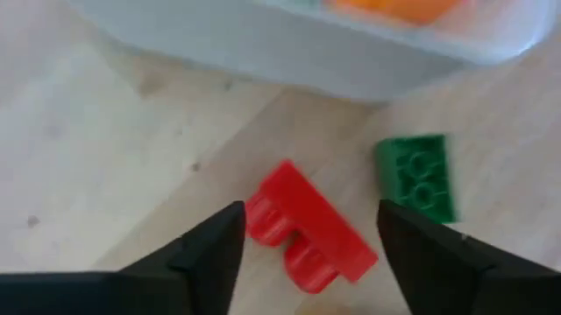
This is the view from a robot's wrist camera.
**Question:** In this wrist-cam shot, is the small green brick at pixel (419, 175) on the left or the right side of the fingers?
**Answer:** right

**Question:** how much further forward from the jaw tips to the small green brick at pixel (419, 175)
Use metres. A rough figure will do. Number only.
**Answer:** 0.04

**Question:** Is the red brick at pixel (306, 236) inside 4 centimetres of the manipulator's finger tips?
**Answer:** Yes

